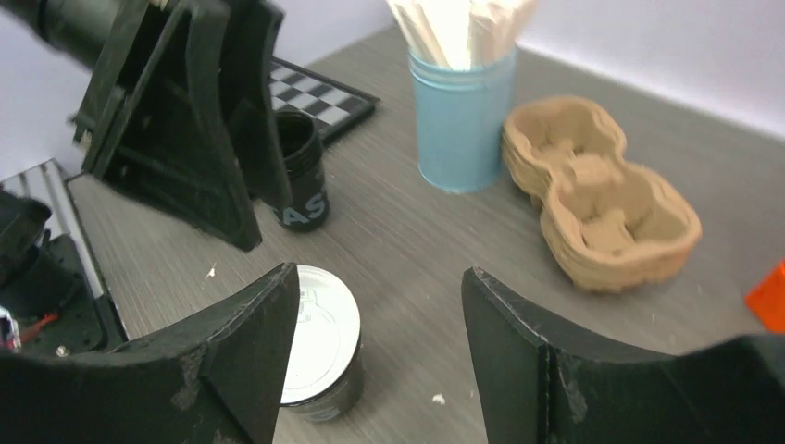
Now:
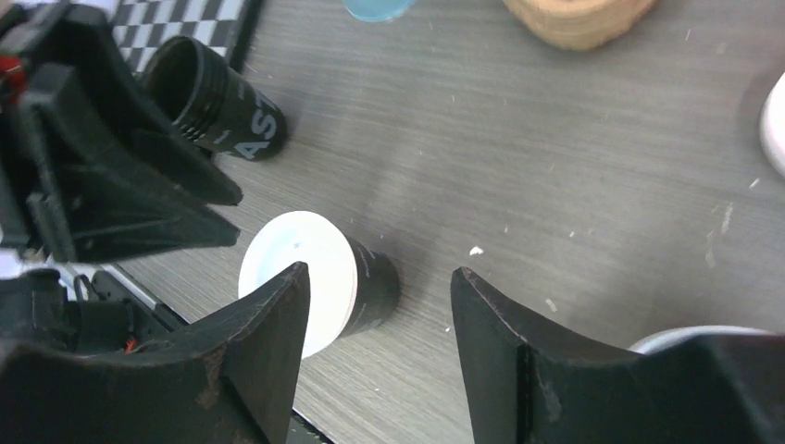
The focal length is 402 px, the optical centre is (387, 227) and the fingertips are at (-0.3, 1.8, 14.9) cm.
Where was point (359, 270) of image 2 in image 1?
[356, 348]
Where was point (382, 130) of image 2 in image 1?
[404, 263]
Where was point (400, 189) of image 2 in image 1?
[397, 315]
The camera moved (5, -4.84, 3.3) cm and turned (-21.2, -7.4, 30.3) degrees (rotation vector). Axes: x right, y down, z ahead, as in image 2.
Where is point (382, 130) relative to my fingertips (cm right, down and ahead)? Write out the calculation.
In image 1: (404, 263)
Lens distortion: small
With the camera's turn undone = (404, 263) rotated by (21.2, 7.4, -30.3) degrees = (433, 89)
Parallax in x = 433 - 382 = 51 px
Pixels from centre = 433 - 387 = 46 px
Depth = (focal length × move right - pixels from centre × move ahead) / parallax = (402 × 5 - 46 × 3.3) / 51 = (2010 - 151.8) / 51 = 1858.2 / 51 = 36.4 cm
Right of the camera = (x - centre x) × depth / focal length = (382 - 387) × 36.4 / 402 = -0.5 cm
Down from the camera = (y - centre y) × depth / focal length = (130 - 227) × 36.4 / 402 = -8.8 cm
From the fingertips = (right, down, depth) - fingertips = (-0.5, -8.8, 36.4) - (-0.3, 1.8, 14.9) = (-0.2, -10.6, 21.5) cm
Between the fingers? no
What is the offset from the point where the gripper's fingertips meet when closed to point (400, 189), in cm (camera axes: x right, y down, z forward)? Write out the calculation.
In image 1: (397, 315)
Lens distortion: small
With the camera's turn undone = (397, 315) rotated by (21.2, 7.4, -30.3) degrees = (452, 140)
Parallax in x = 452 - 400 = 52 px
Pixels from centre = 452 - 387 = 65 px
Depth = (focal length × move right - pixels from centre × move ahead) / parallax = (402 × 5 - 65 × 3.3) / 52 = (2010 - 214.5) / 52 = 1795.5 / 52 = 34.5 cm
Right of the camera = (x - centre x) × depth / focal length = (400 - 387) × 34.5 / 402 = 1.1 cm
Down from the camera = (y - centre y) × depth / focal length = (189 - 227) × 34.5 / 402 = -3.3 cm
From the fingertips = (right, down, depth) - fingertips = (1.1, -3.3, 34.5) - (-0.3, 1.8, 14.9) = (1.4, -5.1, 19.6) cm
Between the fingers? no
